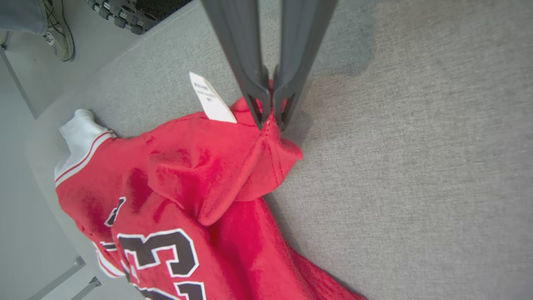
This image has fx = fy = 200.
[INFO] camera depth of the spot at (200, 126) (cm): 15.7
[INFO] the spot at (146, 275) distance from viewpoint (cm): 17.6
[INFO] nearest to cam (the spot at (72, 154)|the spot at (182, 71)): spot at (182, 71)
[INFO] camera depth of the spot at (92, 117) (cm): 26.6
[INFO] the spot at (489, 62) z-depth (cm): 11.0
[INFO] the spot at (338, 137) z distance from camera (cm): 15.2
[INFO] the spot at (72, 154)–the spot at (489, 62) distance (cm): 41.8
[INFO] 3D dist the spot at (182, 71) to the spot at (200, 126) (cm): 7.7
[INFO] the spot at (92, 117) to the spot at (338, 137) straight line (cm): 31.0
